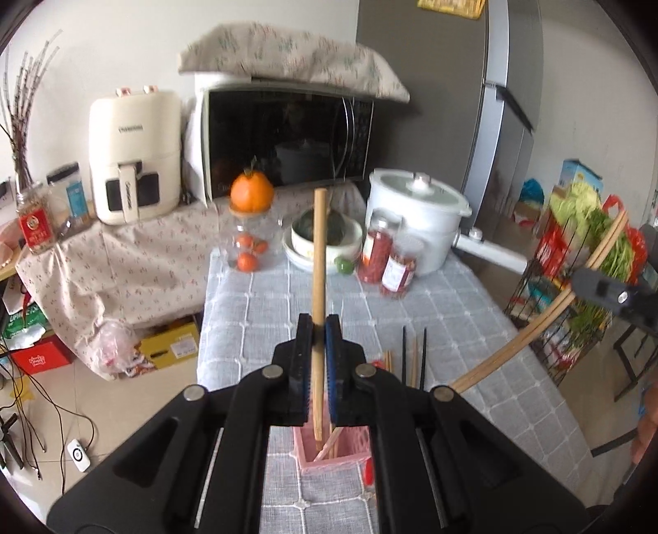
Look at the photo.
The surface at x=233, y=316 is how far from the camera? approximately 40 centimeters
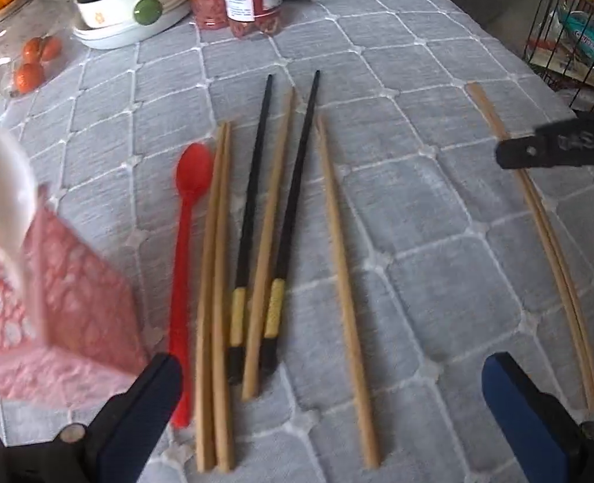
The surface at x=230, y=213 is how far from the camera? approximately 23 centimeters
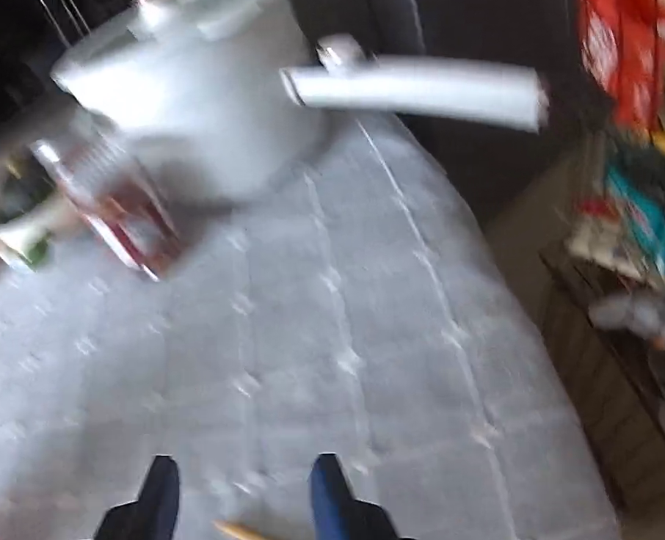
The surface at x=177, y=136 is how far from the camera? approximately 35 centimeters
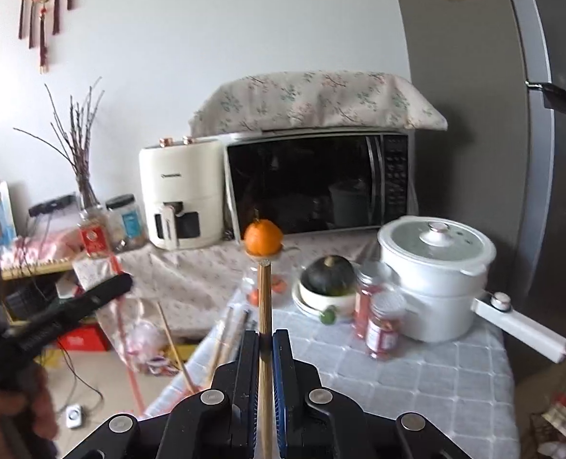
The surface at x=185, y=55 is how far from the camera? approximately 83 centimeters
